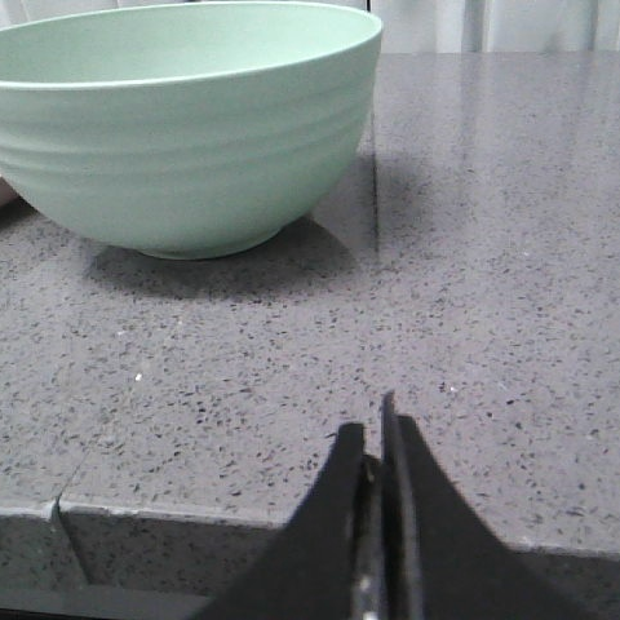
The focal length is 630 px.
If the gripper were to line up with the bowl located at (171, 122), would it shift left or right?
left
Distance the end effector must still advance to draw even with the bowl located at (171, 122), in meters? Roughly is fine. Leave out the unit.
0.14
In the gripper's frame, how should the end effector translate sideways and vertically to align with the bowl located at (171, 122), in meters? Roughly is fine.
left by 0.07, up by 0.05
